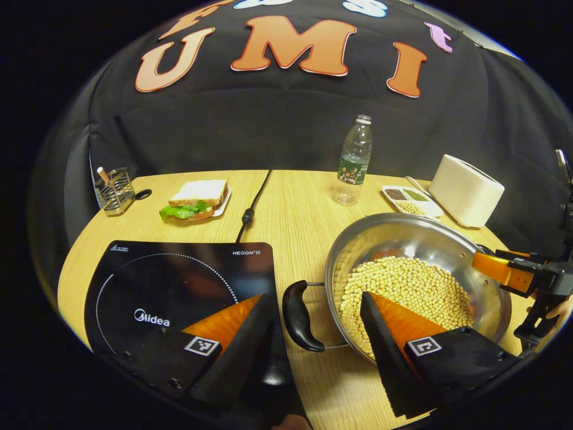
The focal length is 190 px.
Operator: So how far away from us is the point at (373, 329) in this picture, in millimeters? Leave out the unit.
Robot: 93
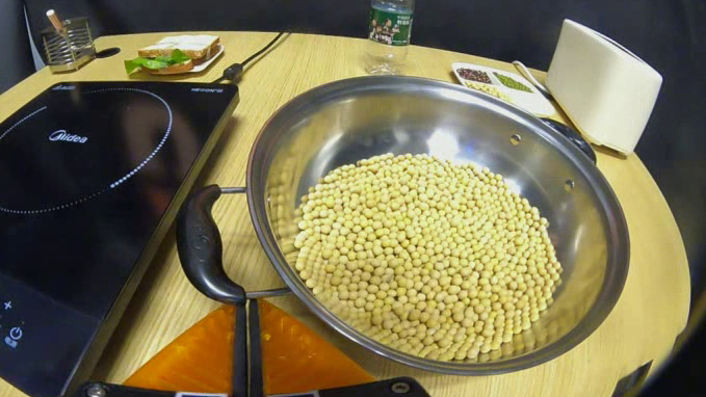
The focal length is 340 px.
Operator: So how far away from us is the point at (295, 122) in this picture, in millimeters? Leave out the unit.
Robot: 240
